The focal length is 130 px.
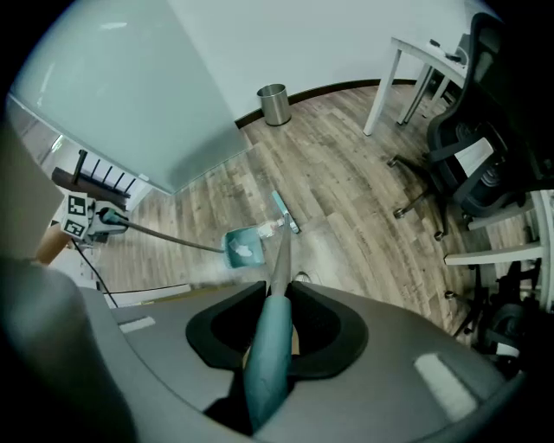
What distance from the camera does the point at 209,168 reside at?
102.7cm

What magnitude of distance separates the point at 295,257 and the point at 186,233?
88.6cm

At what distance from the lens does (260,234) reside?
2.653ft

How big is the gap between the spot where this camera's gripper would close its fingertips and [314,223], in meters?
0.690

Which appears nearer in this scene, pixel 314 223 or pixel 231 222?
pixel 314 223

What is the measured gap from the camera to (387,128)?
0.820m

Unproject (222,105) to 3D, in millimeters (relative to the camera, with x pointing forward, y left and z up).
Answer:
(628, 355, 709)

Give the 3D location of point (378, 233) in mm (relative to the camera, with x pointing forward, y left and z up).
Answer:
(669, -594, -92)

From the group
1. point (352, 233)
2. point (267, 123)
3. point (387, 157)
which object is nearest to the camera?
point (352, 233)

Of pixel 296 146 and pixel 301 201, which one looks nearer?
pixel 301 201

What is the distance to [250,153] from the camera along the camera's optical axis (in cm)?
99.8

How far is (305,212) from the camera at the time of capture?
789mm

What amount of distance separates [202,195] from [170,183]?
365mm

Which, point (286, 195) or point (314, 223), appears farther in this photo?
point (286, 195)

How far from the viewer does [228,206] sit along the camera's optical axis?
91.1cm

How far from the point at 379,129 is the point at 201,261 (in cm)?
180.3

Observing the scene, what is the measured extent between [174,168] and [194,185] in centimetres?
23.4

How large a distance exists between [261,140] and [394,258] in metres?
1.295

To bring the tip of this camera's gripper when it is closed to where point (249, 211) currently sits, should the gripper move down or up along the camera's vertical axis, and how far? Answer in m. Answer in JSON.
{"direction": "up", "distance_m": 0.096}

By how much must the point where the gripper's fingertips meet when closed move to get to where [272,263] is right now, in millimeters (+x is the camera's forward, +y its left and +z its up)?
(645, 37, -219)

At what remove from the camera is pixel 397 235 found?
2.091 ft

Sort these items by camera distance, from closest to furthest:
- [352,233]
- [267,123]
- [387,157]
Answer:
[352,233]
[387,157]
[267,123]

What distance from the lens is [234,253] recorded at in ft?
2.586

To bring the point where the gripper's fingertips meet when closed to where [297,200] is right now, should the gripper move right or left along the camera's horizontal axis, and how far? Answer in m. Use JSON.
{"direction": "right", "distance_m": 0.120}

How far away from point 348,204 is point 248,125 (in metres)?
1.159

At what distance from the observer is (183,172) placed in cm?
94.5

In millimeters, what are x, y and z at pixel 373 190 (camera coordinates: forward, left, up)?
(734, -612, 177)
